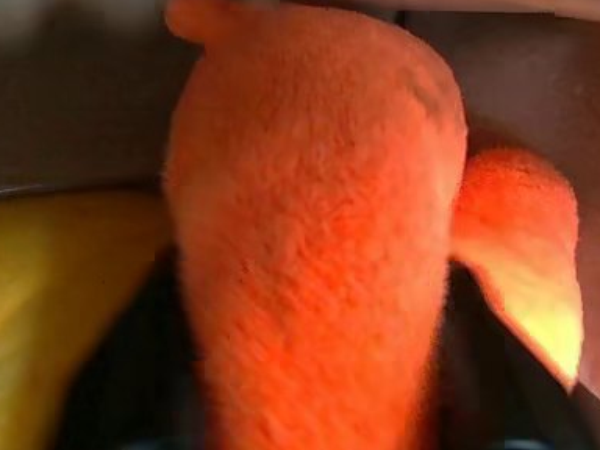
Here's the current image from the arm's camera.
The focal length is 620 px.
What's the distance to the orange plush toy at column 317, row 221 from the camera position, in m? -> The orange plush toy at column 317, row 221 sits about 0.065 meters away.
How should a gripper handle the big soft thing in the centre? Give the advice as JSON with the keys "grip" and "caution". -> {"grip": "close gently around the body until the soft material is held securely", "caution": "avoid pinching or pulling hard on the small parts that stick out, since they could tear"}
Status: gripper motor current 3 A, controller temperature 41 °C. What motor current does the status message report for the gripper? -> 3 A
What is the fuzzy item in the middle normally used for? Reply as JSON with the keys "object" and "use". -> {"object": "orange plush item, probably a soft toy", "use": "playing with or cuddling"}
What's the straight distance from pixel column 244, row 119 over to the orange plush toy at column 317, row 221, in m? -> Close to 0.016 meters.
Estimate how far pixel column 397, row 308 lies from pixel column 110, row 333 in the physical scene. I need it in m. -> 0.032 meters or so.
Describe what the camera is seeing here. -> A fuzzy orange plush item fills the middle of the view, with dark gripper-like shapes on either side of its lower part. A smaller fuzzy piece that goes from red-orange to yellow is on the right, and something yellow is on the left. The background is dull brown and grey, and the picture is somewhat blurry.
